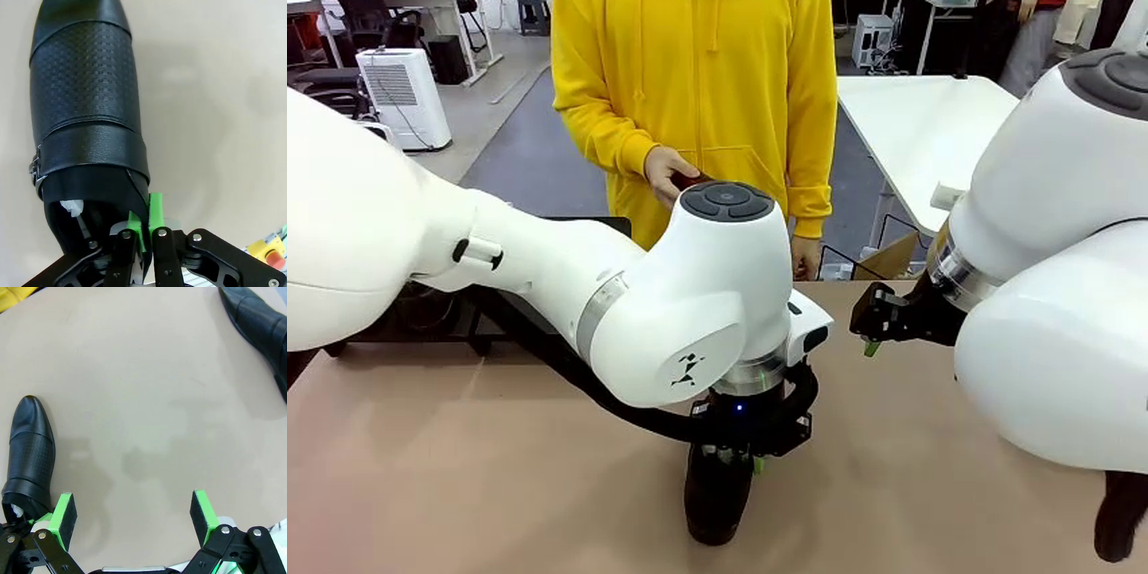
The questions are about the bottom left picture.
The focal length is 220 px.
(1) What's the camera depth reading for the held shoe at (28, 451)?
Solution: 300 millimeters
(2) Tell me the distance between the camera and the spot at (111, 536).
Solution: 344 millimeters
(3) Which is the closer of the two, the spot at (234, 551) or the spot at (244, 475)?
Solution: the spot at (234, 551)
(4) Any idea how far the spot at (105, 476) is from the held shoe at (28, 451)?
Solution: 129 millimeters
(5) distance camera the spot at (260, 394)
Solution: 334 millimeters
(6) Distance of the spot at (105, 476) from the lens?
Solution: 345 millimeters
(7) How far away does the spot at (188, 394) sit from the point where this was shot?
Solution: 340 millimeters
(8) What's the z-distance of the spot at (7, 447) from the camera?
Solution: 353 millimeters
